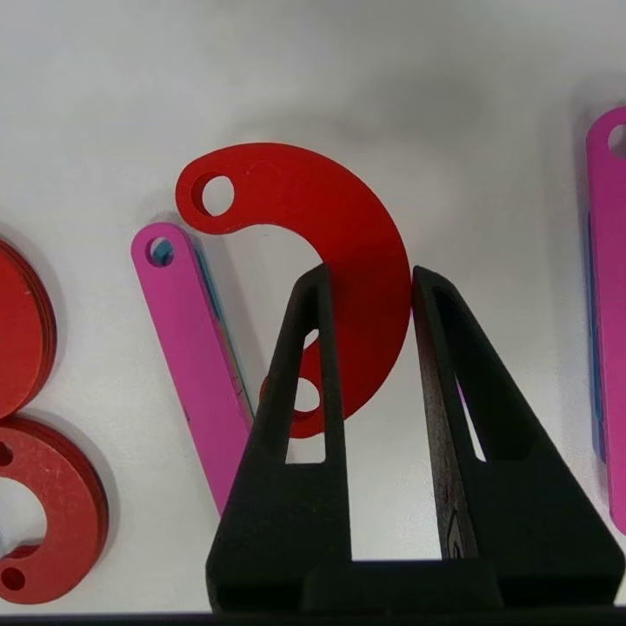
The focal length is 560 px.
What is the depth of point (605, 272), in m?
0.163
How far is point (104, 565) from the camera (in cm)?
21.2
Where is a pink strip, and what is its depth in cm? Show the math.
Pixel: (192, 349)
Edges: (170, 373), (231, 353)
Size in pixels = √((231 - 170)² + (373 - 353)²) = 64 px
Physical size ≈ 2.2 cm
Distance = focal length × physical size / size in pixels = 560 × 2.2 / 64 = 19.2 cm
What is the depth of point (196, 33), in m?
0.176
